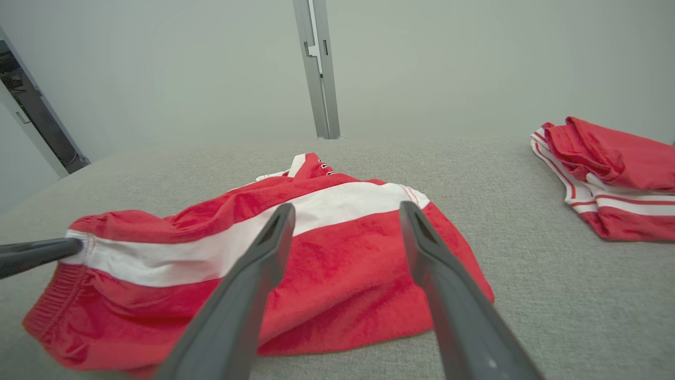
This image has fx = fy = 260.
Depth to pixel x=327, y=294, please. Answer in a sentence.
I'd estimate 0.178 meters.

how much deeper in the frame is pixel x=579, y=60 than pixel x=594, y=294
Answer in a sentence.
Pixel x=579, y=60 sits 0.407 meters further back.

Would pixel x=286, y=50 be farther from the viewpoint than pixel x=567, y=262?
yes

How much depth separates pixel x=359, y=287 from pixel x=504, y=105? Answer in a sentence.
Pixel x=504, y=105 is 0.493 meters farther back.

